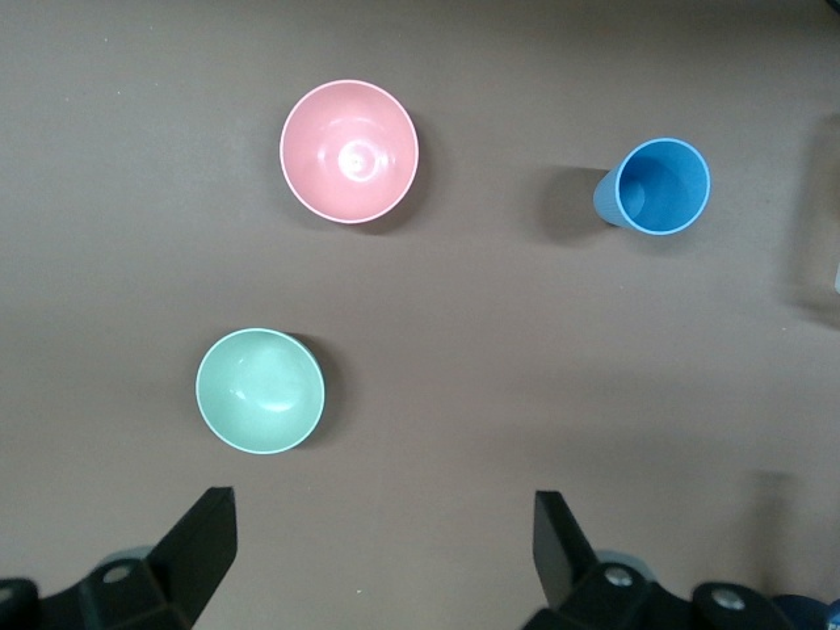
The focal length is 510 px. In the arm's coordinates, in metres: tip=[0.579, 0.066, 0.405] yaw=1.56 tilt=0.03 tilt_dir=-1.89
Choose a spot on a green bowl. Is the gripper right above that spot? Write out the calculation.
Green bowl: pixel (260, 397)
Where the gripper would land: (420, 331)
Offset right in the picture ≈ -0.183 m
Offset up in the picture ≈ -0.073 m
Picture right, in the arm's axes = (cos(yaw), sin(yaw)) = (cos(1.56), sin(1.56)) = (0.011, 1.000)
Picture up, in the arm's axes = (-sin(yaw), cos(yaw)) = (-1.000, 0.011)
Move = offset right × picture right + offset up × picture up = -0.183 × (0.011, 1.000) + (-0.073) × (-1.000, 0.011) = (0.071, -0.184) m
Target = tip + move = (0.579, 0.066) + (0.071, -0.184) = (0.650, -0.118) m
Length of the move = √(0.071² + (-0.184)²) = 0.197 m
Lined up (within 0.02 m)? 0.197 ≥ 0.02, so no
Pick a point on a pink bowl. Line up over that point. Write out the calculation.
Pink bowl: pixel (348, 141)
Where the gripper would land: (420, 331)
Offset right in the picture ≈ -0.071 m
Offset up in the picture ≈ 0.204 m
Picture right, in the arm's axes = (cos(yaw), sin(yaw)) = (cos(1.56), sin(1.56)) = (0.011, 1.000)
Picture up, in the arm's axes = (-sin(yaw), cos(yaw)) = (-1.000, 0.011)
Move = offset right × picture right + offset up × picture up = -0.071 × (0.011, 1.000) + 0.204 × (-1.000, 0.011) = (-0.205, -0.069) m
Target = tip + move = (0.579, 0.066) + (-0.205, -0.069) = (0.374, -0.003) m
Length of the move = √((-0.205)² + (-0.069)²) = 0.216 m
Already lined up (within 0.02 m)? 0.216 ≥ 0.02, so no
